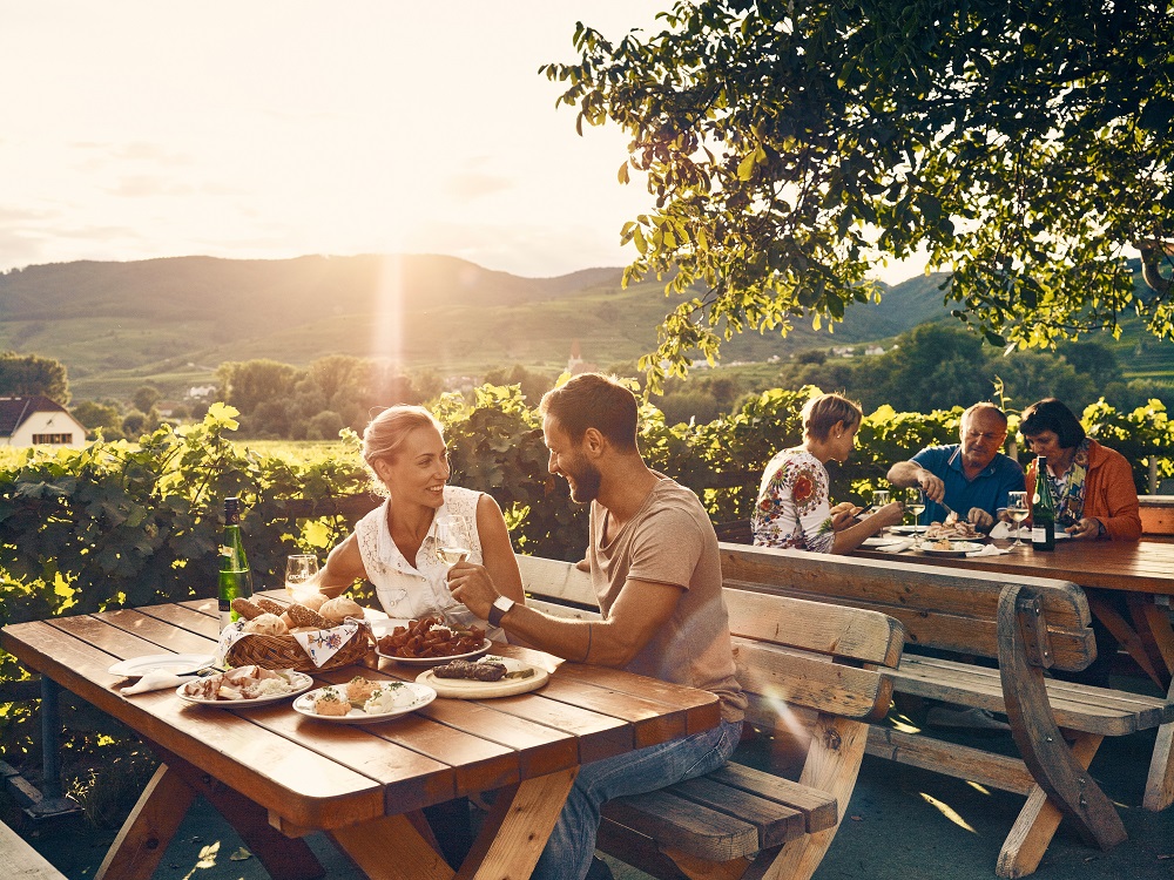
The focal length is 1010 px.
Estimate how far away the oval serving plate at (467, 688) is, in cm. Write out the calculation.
Edge pixels: (415, 682), (548, 672)
Real span: about 31.3 cm
Span in pixels = sqrt((548 - 415)^2 + (682 - 672)^2) = 133 px
Distance = focal length * real span / span in pixels = 1010 * 31.3 / 133 = 237.7 cm
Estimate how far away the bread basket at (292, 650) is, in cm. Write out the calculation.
Edge pixels: (224, 658), (373, 646)
Real span: about 38.1 cm
Span in pixels = sqrt((373 - 224)^2 + (658 - 646)^2) = 149 px
Distance = focal length * real span / span in pixels = 1010 * 38.1 / 149 = 258.3 cm
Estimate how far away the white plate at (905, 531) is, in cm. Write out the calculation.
Edge pixels: (888, 530), (926, 530)
Real span: about 22.2 cm
Span in pixels = 926 - 888 = 38 px
Distance = focal length * real span / span in pixels = 1010 * 22.2 / 38 = 590.1 cm
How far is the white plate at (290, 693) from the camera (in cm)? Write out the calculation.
Edge pixels: (176, 694), (313, 682)
Real span: about 31.4 cm
Span in pixels = sqrt((313 - 176)^2 + (694 - 682)^2) = 138 px
Distance = focal length * real span / span in pixels = 1010 * 31.4 / 138 = 229.8 cm
